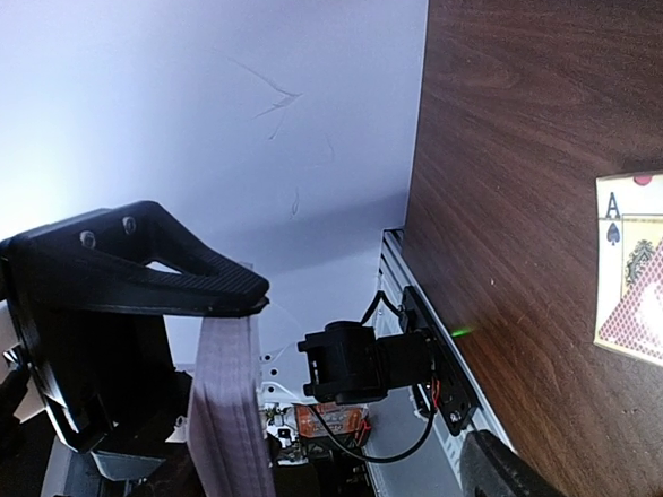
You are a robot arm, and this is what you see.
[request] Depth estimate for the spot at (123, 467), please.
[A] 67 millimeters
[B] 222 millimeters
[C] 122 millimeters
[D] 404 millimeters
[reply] C
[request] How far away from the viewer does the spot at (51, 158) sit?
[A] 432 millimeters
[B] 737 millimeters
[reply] A
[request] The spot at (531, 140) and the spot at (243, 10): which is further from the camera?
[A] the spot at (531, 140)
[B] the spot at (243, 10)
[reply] B
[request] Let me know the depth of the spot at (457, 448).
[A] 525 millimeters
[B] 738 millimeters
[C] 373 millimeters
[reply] C
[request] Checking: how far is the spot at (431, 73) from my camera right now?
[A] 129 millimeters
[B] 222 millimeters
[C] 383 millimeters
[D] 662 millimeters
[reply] C
